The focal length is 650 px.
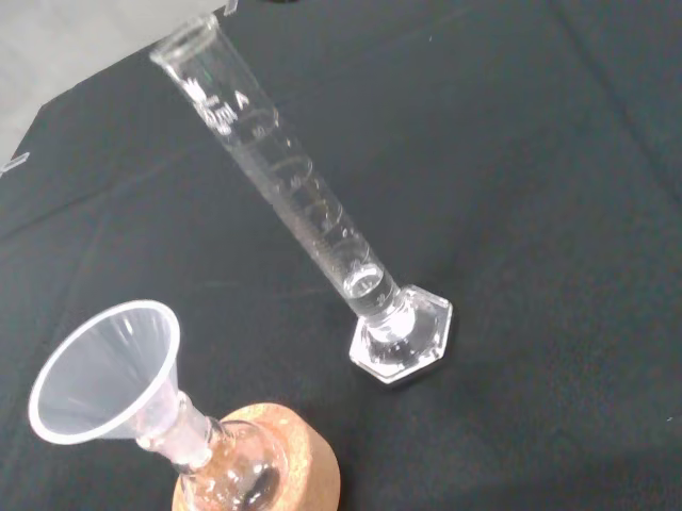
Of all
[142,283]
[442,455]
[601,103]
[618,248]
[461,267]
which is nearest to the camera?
[442,455]

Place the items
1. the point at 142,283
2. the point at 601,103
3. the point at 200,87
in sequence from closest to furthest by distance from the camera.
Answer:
1. the point at 200,87
2. the point at 601,103
3. the point at 142,283

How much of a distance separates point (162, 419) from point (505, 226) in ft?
0.718

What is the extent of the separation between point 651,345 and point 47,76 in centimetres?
160.4

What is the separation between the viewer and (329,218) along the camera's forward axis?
11.28 inches

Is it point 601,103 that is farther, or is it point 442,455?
point 601,103

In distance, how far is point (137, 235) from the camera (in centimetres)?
57.2

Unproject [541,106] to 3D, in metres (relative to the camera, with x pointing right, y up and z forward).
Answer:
(0.130, 0.098, 0.429)

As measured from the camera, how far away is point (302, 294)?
1.377 feet

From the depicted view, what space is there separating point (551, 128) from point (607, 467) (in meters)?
0.224

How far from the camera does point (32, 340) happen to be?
21.28 inches

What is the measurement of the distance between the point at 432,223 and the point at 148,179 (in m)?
0.340

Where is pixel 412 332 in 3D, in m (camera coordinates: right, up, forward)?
(0.036, -0.040, 0.342)

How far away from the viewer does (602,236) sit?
0.339 metres

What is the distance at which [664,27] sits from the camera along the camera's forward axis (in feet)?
1.395

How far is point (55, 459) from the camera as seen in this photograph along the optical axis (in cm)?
42.8

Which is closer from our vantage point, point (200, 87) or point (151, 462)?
point (200, 87)

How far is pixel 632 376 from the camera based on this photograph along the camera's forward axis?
283 mm

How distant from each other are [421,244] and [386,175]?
0.270 ft

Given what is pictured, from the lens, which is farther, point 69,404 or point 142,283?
point 142,283

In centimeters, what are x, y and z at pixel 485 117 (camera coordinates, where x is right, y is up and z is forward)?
(9.8, 9.6, 45.0)

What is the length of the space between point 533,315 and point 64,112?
767mm

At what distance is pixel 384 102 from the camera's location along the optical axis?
1.721 ft
